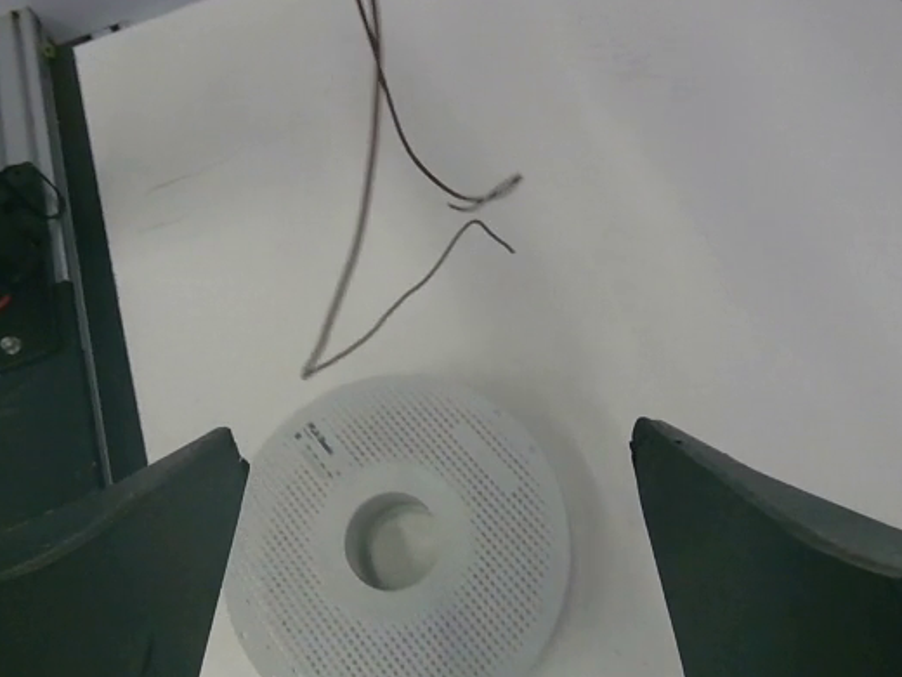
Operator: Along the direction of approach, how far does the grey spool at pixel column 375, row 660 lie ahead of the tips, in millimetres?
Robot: 23 millimeters
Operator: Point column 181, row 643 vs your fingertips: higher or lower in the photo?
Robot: Lower
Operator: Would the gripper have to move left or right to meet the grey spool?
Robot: Left
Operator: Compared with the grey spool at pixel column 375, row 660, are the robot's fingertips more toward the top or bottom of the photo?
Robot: Top
